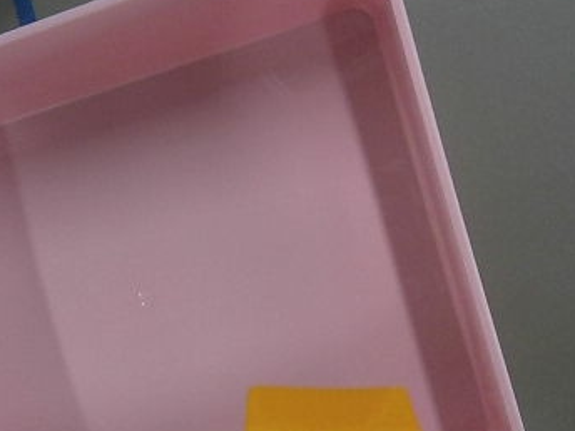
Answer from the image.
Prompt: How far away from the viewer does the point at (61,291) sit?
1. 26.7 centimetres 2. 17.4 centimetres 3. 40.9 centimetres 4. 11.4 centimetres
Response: 3.

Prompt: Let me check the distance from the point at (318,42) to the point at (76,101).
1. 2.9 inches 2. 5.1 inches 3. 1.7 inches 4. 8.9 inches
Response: 2.

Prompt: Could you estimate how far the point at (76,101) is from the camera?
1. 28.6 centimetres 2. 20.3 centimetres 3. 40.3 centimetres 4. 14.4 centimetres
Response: 3.

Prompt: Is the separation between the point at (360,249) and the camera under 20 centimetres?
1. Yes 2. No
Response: 2.

